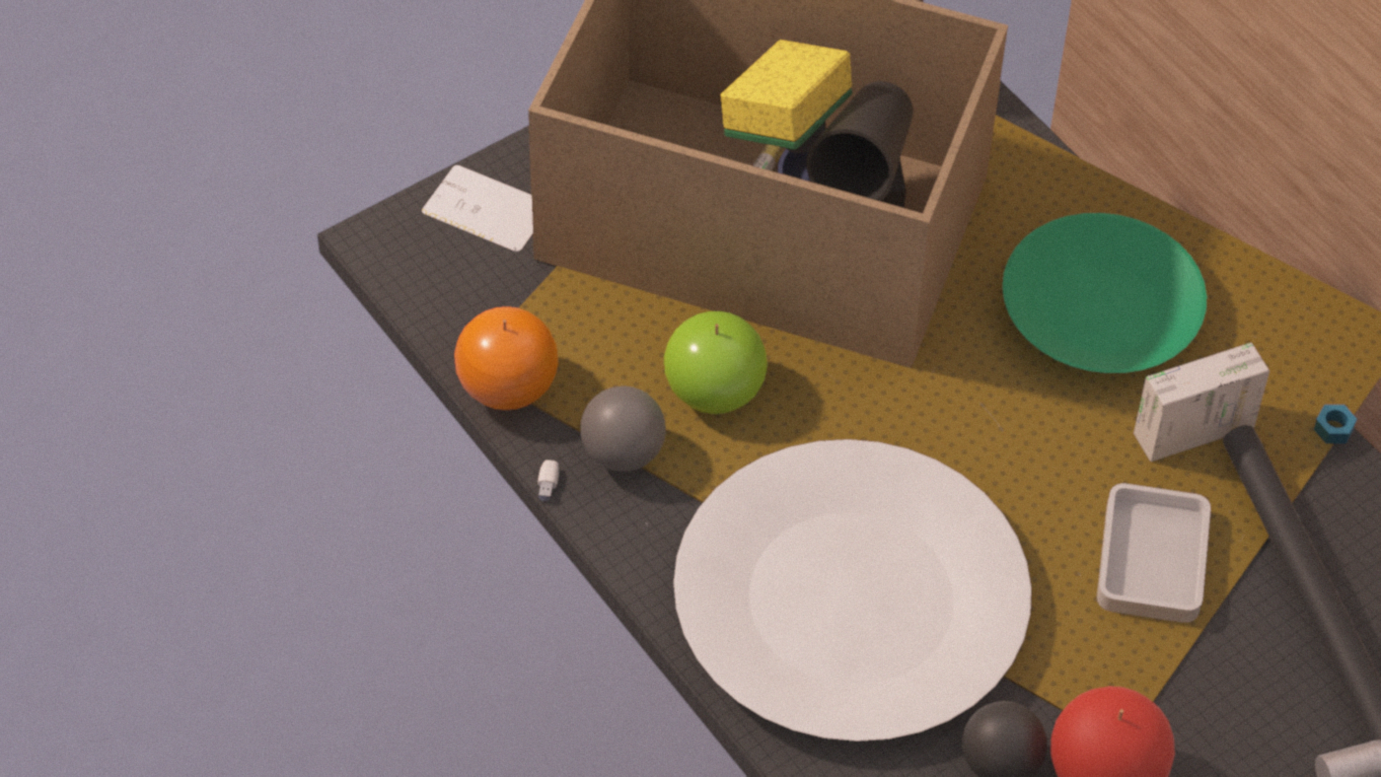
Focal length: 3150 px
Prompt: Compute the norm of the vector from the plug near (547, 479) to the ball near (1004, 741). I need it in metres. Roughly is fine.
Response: ~0.4 m

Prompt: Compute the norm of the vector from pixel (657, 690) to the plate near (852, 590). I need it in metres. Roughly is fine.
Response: ~0.9 m

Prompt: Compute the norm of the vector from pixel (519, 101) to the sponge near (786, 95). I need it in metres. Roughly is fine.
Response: ~1.3 m

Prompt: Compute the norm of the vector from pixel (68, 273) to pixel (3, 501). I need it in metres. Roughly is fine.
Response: ~0.3 m

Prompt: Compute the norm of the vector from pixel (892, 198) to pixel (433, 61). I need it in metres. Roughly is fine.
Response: ~1.3 m

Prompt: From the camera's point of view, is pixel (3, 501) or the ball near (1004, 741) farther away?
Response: pixel (3, 501)

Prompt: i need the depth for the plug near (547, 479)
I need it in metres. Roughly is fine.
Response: ~2.3 m

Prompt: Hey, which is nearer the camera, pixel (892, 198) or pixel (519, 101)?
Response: pixel (892, 198)

